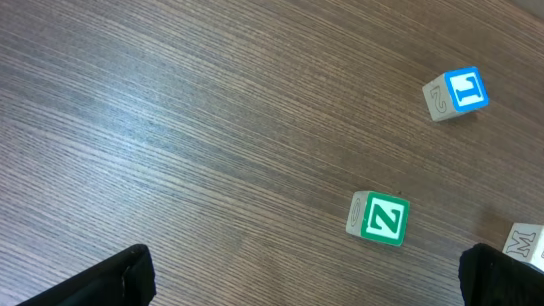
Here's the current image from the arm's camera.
Prompt: Find the true width of the green-faced cube at (x=377, y=217). I need it in cm. No need to be exact. Write numbers in words.
Response: Four centimetres.

